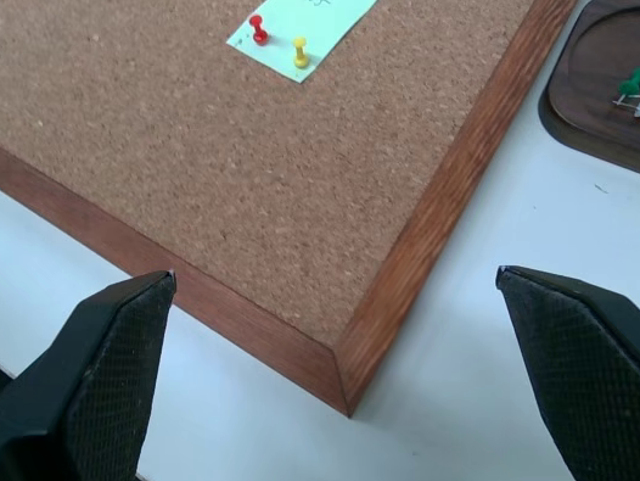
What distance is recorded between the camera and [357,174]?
0.690ft

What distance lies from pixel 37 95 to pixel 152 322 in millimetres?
215

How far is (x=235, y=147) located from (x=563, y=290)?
0.167m

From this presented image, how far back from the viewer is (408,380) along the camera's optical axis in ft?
0.650

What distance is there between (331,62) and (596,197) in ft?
0.453

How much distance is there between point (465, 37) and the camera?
0.236 metres

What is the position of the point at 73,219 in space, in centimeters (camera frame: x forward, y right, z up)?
(23.6, -12.6, 1.1)

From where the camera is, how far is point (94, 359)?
6.4 cm

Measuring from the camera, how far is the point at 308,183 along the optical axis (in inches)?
8.28

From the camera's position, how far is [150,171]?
0.723 feet

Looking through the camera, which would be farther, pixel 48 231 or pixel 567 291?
pixel 48 231

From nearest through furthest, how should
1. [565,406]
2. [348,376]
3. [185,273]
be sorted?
[565,406], [348,376], [185,273]

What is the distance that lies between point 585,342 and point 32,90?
0.895 feet

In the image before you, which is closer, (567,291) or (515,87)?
(567,291)

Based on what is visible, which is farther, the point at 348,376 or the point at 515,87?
the point at 515,87

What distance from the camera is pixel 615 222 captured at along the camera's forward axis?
21.8 cm

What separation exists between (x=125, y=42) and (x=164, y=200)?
0.101 meters

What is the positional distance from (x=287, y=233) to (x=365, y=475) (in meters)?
0.102

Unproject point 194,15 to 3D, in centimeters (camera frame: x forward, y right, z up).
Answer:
(25.4, -6.8, 12.2)

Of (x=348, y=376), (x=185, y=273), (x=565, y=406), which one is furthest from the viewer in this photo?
(x=185, y=273)

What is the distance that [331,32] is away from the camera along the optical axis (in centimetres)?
24.3

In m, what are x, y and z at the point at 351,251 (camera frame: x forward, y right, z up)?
(0.199, 0.013, -0.005)

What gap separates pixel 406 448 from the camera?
19.1cm
